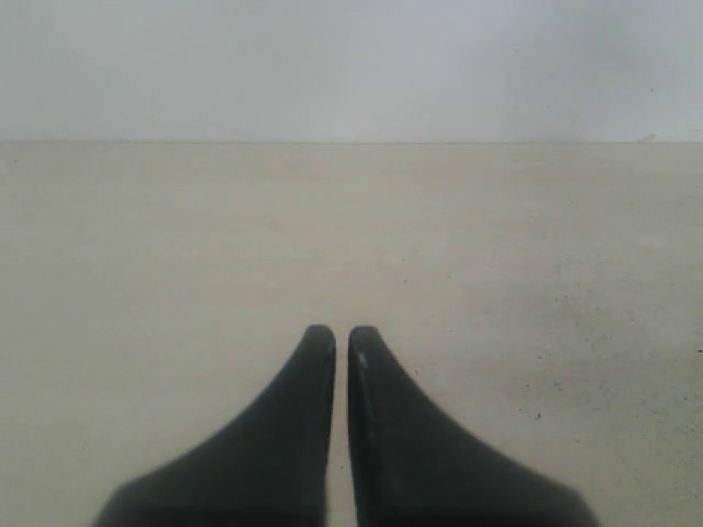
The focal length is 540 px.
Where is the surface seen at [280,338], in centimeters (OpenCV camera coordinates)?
(-5.0, 7.3, 39.4)

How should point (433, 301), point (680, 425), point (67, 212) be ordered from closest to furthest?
point (680, 425), point (433, 301), point (67, 212)

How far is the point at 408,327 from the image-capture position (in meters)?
0.401

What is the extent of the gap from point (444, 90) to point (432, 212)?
18.1 centimetres

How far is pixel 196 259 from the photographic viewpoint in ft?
1.572

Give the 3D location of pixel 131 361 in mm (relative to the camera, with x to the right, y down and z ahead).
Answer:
(-151, 85, 377)

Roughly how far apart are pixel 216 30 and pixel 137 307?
338 mm

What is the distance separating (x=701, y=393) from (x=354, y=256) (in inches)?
10.62

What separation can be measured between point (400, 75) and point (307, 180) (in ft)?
0.545

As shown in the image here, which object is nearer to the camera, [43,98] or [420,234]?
[420,234]

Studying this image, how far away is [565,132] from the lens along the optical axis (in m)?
0.669

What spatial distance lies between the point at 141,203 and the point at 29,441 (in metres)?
0.290

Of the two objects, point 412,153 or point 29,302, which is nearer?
point 29,302

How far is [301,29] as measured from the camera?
1.977 ft

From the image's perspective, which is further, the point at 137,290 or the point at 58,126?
the point at 58,126

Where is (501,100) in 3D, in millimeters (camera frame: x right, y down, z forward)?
(181, -165, 647)

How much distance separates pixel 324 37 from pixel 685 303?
1.441ft

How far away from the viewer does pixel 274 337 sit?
1.297 feet

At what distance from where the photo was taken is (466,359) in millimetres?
373

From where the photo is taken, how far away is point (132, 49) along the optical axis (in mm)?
620

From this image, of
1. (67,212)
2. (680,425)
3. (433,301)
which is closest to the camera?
(680,425)

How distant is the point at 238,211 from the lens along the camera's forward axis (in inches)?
21.65

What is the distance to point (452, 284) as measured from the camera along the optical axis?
44.4 centimetres
